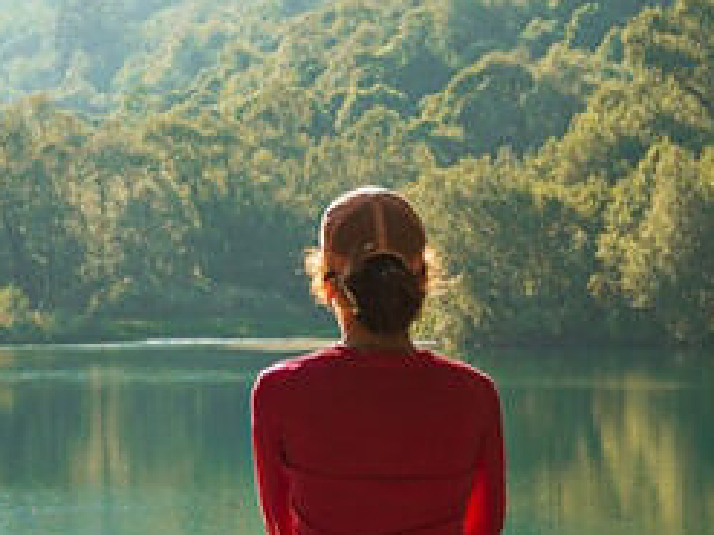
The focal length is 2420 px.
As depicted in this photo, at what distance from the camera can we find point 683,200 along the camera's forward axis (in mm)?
65820

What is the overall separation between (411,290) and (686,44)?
73.0 metres

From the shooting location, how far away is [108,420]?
4476 cm

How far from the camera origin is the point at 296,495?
4.29m

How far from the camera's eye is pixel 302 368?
419cm

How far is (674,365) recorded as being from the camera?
5947 centimetres

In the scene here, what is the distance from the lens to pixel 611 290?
70.6 meters

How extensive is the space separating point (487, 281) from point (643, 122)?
8.11 metres

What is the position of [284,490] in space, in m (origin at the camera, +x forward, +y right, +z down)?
(4.32, -0.13, 0.40)

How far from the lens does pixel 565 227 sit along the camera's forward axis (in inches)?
2873

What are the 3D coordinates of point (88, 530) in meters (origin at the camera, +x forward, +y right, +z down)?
(27.30, -3.03, 2.96)

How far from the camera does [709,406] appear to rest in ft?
144

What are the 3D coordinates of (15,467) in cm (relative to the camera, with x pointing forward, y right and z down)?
(3543, -499, 292)

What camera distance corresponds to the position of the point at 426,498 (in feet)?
13.9
